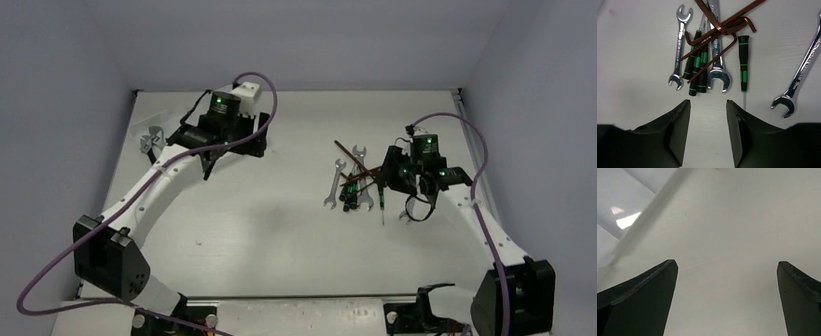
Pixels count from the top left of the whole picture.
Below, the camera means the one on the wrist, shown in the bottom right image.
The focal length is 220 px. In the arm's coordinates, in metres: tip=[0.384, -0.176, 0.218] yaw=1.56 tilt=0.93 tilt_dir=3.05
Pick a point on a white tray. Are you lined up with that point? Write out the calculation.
White tray: at (669, 185)
Going straight down, the gripper lands at: (718, 256)
Error right in the picture: about -0.073 m
Error up in the picture: about 0.102 m
Picture right, in the arm's axes = (cos(yaw), sin(yaw)) = (cos(1.56), sin(1.56)) = (0.011, 1.000)
Picture up, in the arm's axes = (-sin(yaw), cos(yaw)) = (-1.000, 0.011)
Move = error right * picture right + error up * picture up = -0.073 * (0.011, 1.000) + 0.102 * (-1.000, 0.011) = (-0.103, -0.072) m
Target = tip + move = (0.384, -0.176) + (-0.103, -0.072) = (0.281, -0.248) m
Distance to move = sqrt((-0.103)^2 + (-0.072)^2) = 0.126 m
Lined up (within 0.02 m)? 0.126 >= 0.02, so no
